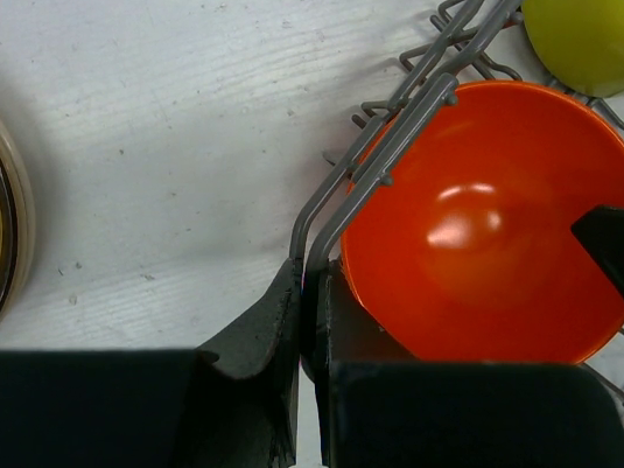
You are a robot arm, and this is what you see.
- If the yellow-green bowl seen at x=612, y=15 were slid sideways to the nearer side edge of the photo, which edge would it reach, right or left?
= right
- From which side should air be blown at the dish rack seen at x=464, y=50 to move it away from the photo's middle, left or right?
= left
